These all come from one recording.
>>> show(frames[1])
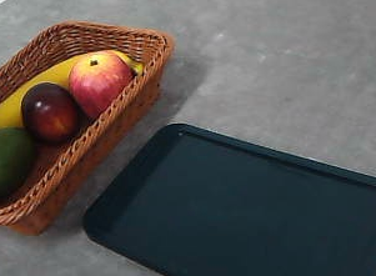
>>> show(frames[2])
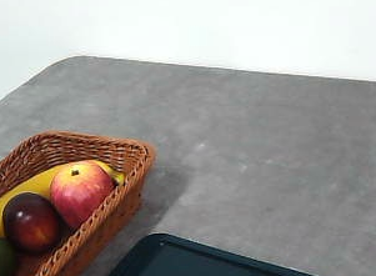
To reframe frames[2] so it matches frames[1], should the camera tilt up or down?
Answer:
down
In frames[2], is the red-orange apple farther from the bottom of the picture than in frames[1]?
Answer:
no
